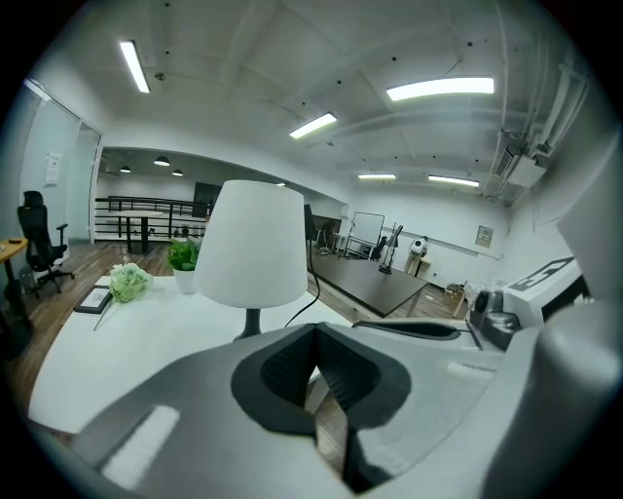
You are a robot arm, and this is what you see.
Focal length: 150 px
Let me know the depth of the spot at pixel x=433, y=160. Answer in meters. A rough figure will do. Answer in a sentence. I'd estimate 2.6 meters.
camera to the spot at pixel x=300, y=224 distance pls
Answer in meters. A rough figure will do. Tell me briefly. About 0.2 meters.
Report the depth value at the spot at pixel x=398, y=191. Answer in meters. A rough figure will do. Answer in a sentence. I'd say 4.3 meters.
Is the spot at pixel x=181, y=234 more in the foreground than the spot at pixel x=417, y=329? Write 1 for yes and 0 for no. 0
